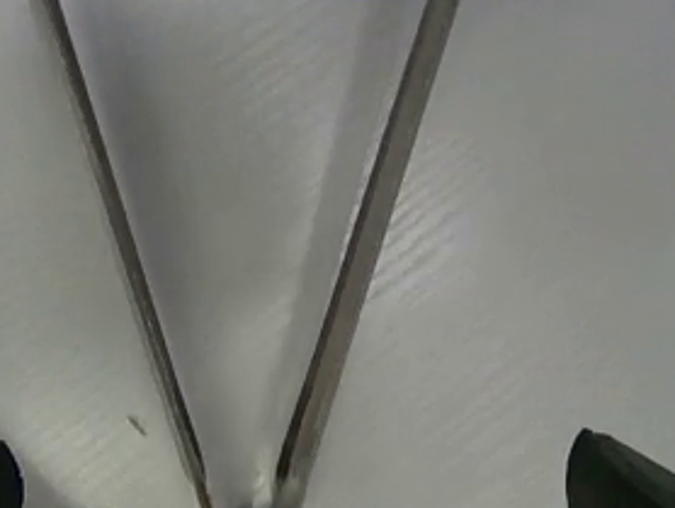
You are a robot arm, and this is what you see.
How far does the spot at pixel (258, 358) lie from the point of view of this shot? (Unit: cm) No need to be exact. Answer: I'd say 25 cm.
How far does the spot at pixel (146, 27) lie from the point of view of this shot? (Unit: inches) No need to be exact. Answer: 9 in, roughly.
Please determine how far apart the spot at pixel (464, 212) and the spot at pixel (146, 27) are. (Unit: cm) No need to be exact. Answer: Straight line: 9 cm.
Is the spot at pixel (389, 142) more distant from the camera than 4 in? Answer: Yes
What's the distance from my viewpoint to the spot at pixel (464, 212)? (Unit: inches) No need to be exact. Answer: It's 10 in away.
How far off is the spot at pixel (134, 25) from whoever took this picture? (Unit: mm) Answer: Looks like 222 mm.
